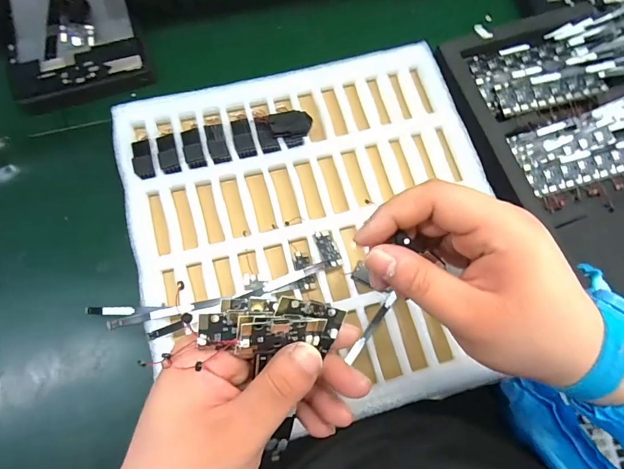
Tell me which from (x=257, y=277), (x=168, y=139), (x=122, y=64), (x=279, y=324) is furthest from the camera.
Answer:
(x=122, y=64)

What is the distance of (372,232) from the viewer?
19.9cm

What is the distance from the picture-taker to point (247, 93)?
0.408 m

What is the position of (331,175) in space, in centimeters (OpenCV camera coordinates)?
(2.0, -6.1, 39.8)

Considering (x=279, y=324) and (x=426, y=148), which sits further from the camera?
(x=426, y=148)

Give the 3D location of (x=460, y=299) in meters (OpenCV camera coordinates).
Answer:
(0.073, 0.032, 0.190)

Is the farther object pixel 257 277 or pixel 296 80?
pixel 296 80

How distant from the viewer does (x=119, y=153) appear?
1.249ft

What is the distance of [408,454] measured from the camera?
0.290 meters

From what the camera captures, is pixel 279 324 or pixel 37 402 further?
pixel 37 402

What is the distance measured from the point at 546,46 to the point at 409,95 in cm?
20.9

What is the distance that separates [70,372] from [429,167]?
414 millimetres

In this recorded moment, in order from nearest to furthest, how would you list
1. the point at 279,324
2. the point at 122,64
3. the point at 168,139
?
the point at 279,324, the point at 168,139, the point at 122,64

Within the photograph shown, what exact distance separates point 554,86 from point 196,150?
1.363 feet

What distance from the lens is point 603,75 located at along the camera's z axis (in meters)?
0.463

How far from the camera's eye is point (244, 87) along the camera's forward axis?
41.2 cm

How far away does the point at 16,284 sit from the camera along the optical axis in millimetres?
402

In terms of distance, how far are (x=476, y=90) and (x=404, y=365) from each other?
1.058ft

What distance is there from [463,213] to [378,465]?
0.683 feet

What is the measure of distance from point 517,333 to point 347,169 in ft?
0.833

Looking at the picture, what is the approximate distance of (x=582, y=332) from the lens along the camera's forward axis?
182mm

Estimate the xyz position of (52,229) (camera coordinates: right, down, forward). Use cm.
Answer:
(-28.2, -0.5, 42.0)

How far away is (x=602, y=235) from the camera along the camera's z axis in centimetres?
43.1
